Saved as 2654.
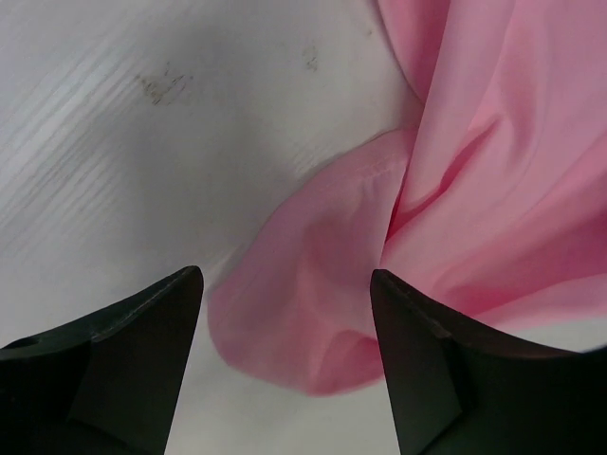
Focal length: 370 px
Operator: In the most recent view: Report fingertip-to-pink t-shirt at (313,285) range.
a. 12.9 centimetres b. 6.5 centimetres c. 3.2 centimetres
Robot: c
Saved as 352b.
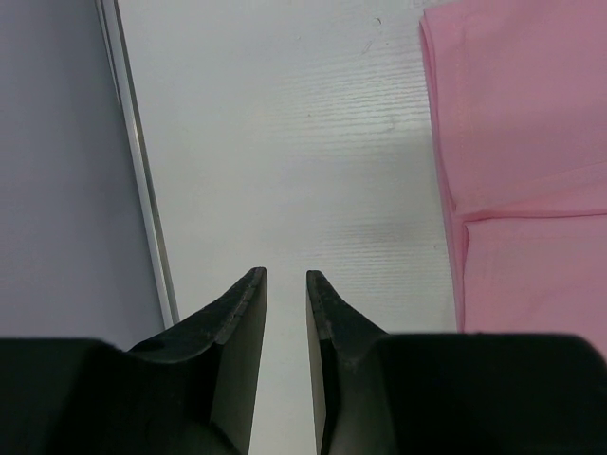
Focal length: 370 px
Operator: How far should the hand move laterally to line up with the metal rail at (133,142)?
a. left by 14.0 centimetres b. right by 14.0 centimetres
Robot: a
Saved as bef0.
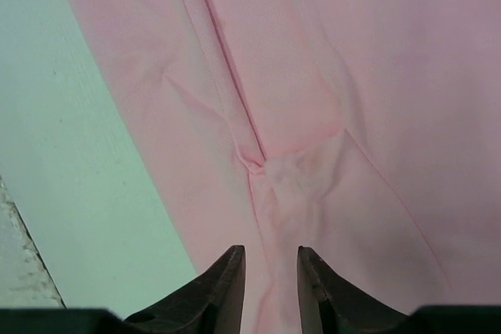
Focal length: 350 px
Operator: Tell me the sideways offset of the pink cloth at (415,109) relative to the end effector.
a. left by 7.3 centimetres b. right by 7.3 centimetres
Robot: b
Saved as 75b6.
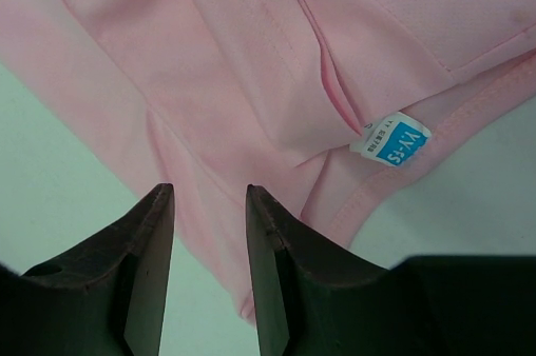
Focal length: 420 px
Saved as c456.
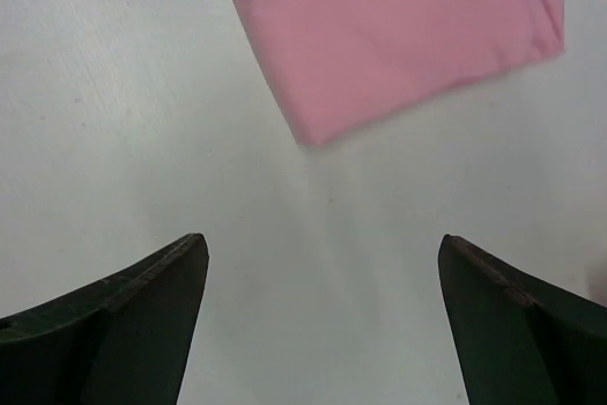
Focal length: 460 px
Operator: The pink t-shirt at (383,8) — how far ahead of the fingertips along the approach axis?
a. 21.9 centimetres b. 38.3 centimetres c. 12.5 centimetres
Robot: a
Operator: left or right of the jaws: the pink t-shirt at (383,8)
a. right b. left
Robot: a
